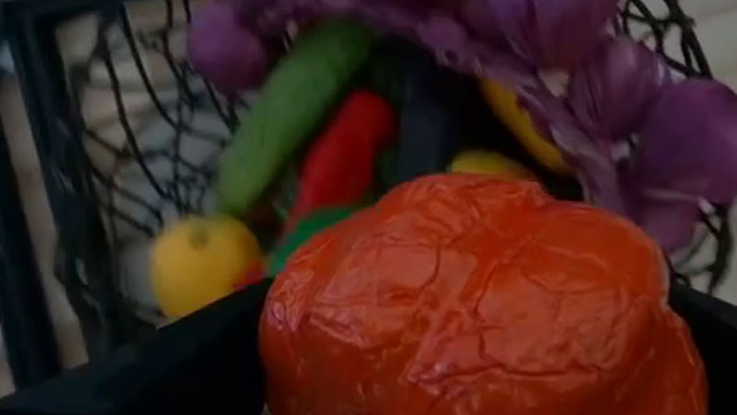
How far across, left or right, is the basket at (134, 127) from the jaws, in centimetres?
20.8 cm to the left
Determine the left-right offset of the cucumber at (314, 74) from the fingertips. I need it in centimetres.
6.8 cm to the left
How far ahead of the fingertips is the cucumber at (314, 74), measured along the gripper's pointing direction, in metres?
About 0.171 m
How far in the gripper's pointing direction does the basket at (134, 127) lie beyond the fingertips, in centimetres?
About 24.7 cm
